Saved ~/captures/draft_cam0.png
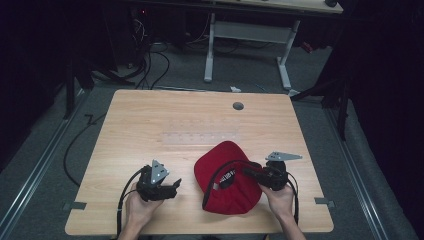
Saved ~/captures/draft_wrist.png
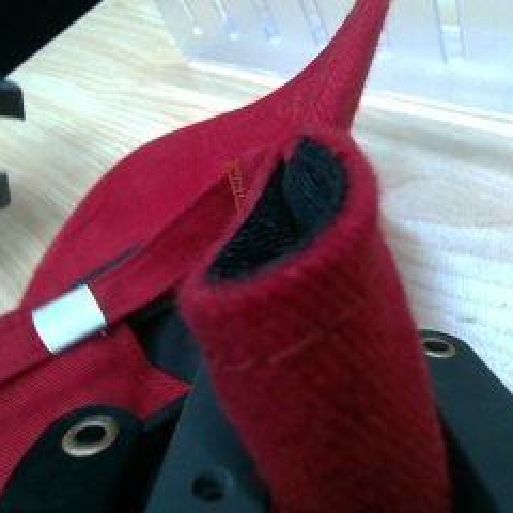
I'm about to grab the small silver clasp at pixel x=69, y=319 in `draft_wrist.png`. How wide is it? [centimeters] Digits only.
2.7
